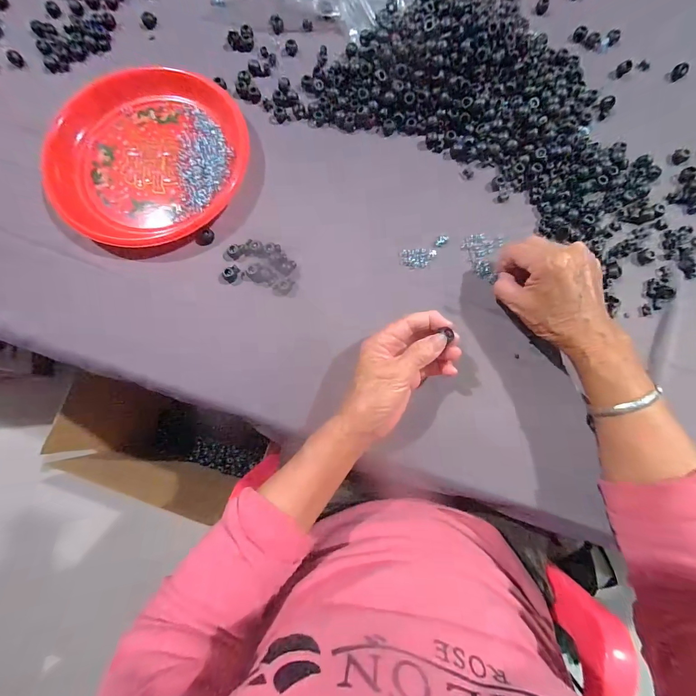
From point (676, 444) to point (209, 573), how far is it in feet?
1.322

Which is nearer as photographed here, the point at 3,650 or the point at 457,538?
the point at 457,538

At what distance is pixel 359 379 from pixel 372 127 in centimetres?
31.2

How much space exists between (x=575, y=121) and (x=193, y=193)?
453mm

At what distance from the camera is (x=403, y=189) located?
15.91 inches

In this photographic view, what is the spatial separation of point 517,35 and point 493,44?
0.043m

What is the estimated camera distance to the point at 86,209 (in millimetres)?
372

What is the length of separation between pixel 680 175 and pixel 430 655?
0.549 metres

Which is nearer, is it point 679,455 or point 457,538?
point 679,455

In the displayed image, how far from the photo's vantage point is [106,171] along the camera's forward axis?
38.2cm

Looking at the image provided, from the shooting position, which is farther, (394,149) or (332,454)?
(394,149)

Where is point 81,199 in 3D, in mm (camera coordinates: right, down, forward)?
(-305, -170, 371)

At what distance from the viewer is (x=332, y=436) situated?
0.286 m

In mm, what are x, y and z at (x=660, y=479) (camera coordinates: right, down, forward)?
(248, 105, 258)

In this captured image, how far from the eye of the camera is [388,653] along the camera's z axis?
0.206m

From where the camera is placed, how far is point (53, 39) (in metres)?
0.414

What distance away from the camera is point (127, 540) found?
92.1cm

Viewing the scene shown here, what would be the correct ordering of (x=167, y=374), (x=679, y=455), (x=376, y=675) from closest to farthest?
1. (x=376, y=675)
2. (x=679, y=455)
3. (x=167, y=374)

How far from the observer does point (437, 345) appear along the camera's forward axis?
293 mm

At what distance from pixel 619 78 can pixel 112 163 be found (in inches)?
25.00

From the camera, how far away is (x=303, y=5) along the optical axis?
414 mm

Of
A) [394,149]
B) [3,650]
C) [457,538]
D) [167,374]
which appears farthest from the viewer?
[3,650]

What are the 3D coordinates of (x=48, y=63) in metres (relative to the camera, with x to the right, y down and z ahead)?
(-0.377, -0.358, 0.409)
